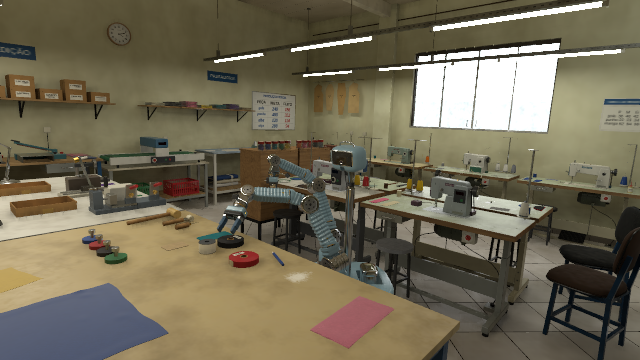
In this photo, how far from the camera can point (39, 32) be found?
14.220 feet

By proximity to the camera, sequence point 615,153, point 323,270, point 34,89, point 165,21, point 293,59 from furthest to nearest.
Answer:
1. point 293,59
2. point 165,21
3. point 615,153
4. point 34,89
5. point 323,270

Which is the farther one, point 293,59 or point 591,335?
point 293,59

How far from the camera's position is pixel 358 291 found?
4.050ft

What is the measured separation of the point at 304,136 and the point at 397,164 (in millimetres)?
2752

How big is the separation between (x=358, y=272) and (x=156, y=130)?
451.6 centimetres

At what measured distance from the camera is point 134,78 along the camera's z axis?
5.19m

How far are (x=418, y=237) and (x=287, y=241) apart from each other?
4.398ft

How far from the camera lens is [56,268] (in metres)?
1.33

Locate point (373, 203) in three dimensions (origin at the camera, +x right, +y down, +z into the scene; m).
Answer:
(0.449, 0.197, 2.993)

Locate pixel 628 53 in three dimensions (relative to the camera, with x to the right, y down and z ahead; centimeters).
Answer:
(365.5, -149.9, 422.8)

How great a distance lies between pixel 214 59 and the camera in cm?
539.3

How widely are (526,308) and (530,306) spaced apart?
6.8 centimetres

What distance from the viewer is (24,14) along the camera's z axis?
13.817ft

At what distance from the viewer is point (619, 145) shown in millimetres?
4367

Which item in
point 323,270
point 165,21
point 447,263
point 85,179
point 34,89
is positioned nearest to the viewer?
point 323,270

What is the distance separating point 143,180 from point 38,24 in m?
2.33

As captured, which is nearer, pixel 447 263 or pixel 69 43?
pixel 447 263

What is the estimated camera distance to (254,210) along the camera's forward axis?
408.3 cm

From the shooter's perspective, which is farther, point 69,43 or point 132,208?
point 69,43

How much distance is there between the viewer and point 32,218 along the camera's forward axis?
1922mm

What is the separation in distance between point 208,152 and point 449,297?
4199 mm

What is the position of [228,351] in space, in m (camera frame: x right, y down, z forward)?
(-0.230, 0.431, 0.896)
